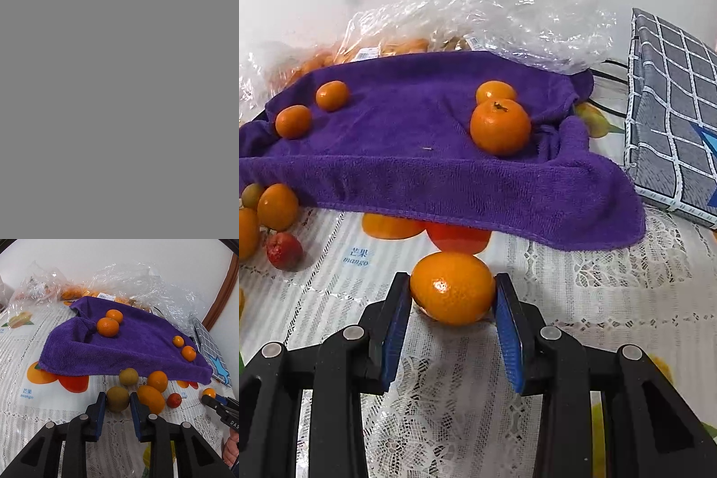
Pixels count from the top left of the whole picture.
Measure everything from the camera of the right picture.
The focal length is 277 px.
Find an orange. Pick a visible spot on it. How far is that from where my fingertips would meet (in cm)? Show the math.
Where the fingertips would meet: at (454, 285), depth ≈ 12.9 cm
Orange: at (451, 287), depth ≈ 10.3 cm
Forward = object depth − fingertip depth = 10.3 − 12.9 = -2.6 cm
Right of the fingertips ≈ -0.1 cm
Down from the fingertips ≈ -0.7 cm
Straight-line distance = √(forward² + right² + down²) = √((-2.6)² + (-0.1)² + (-0.7)²) = 2.7 cm
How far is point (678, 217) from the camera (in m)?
0.138
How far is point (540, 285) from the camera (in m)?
0.130
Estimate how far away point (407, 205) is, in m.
0.163
